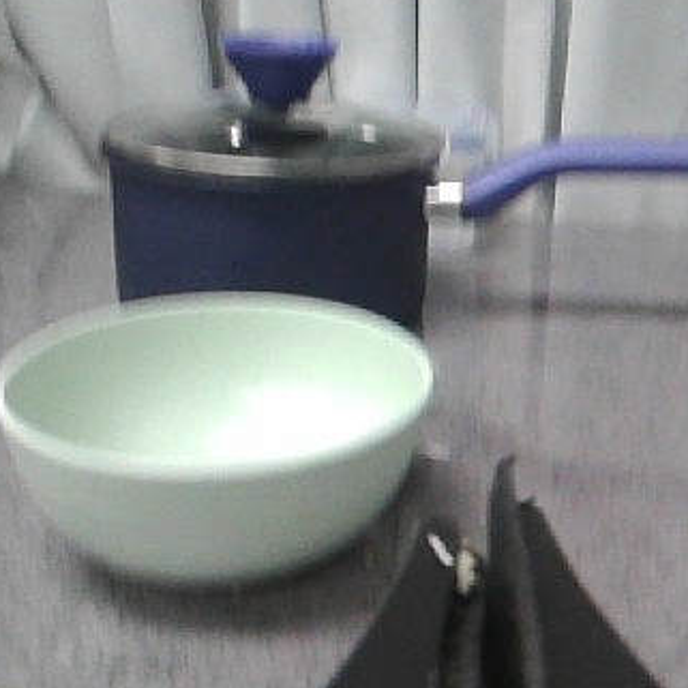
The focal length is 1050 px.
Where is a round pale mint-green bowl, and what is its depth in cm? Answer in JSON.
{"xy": [204, 438], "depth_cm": 39.2}
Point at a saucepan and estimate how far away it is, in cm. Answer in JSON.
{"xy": [271, 191], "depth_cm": 46.0}
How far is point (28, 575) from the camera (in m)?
0.33
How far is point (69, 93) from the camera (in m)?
0.79
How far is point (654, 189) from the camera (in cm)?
76.4
